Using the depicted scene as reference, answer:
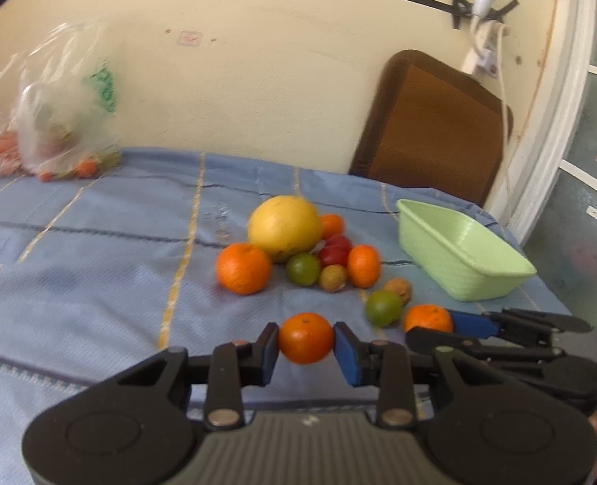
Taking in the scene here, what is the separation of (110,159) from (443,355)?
0.479 meters

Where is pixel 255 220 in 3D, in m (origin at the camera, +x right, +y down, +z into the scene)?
(-0.036, -0.019, 0.244)

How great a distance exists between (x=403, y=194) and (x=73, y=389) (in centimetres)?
53.9

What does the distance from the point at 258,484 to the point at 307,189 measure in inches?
18.61

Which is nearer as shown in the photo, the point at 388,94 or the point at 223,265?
the point at 223,265

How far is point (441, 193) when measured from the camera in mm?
573

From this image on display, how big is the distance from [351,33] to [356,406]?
0.518 m

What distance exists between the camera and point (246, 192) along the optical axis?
406 mm

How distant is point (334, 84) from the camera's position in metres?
0.447

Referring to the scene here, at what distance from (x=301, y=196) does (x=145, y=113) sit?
0.302m

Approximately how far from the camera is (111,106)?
0.368 metres

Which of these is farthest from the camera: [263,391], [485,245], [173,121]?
[173,121]

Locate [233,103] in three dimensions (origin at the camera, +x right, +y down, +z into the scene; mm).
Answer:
(-107, -228, 436)

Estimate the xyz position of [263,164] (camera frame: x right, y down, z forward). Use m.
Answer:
(-0.058, -0.132, 0.479)

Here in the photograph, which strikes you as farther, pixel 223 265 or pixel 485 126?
pixel 485 126

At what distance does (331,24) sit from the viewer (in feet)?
1.269

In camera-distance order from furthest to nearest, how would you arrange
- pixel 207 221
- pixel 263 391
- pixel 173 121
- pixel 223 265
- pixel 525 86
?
pixel 525 86, pixel 173 121, pixel 207 221, pixel 223 265, pixel 263 391

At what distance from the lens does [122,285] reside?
18.8cm

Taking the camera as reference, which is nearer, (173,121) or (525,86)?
(173,121)

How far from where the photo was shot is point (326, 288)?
9.61 inches

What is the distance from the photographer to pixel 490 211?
66.3 cm

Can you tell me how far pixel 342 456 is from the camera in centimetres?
4.5

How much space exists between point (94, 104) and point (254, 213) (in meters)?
0.350
